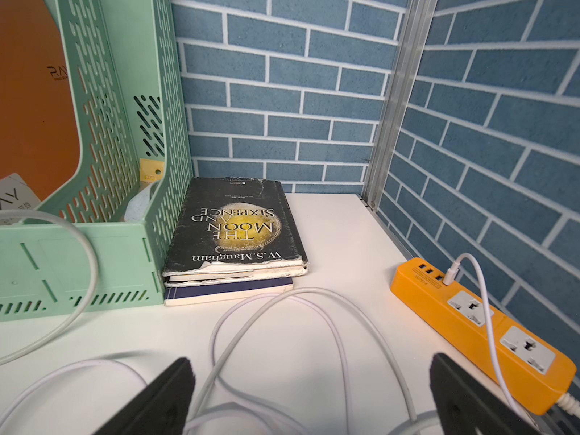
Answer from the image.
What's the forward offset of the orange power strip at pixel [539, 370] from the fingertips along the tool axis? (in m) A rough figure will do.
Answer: About 0.07 m
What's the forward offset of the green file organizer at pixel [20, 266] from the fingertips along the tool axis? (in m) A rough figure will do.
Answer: About 0.10 m
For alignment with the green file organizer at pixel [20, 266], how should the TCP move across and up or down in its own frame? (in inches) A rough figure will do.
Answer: 9 in to the left; 1 in down
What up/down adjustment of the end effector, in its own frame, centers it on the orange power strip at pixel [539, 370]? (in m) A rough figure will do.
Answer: 0.10 m down
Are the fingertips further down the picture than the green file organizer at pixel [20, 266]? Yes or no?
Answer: Yes
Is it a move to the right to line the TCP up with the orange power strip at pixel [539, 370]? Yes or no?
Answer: Yes
